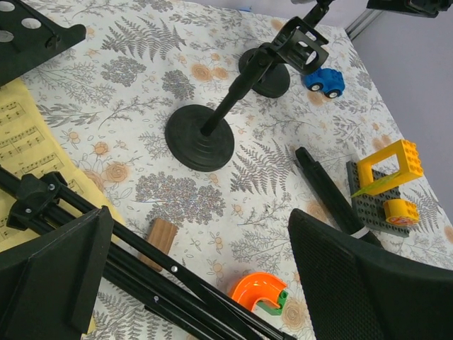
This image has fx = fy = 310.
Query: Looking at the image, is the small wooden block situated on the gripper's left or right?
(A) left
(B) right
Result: (A)
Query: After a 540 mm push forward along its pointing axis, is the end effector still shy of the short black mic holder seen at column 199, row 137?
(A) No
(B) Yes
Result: (A)
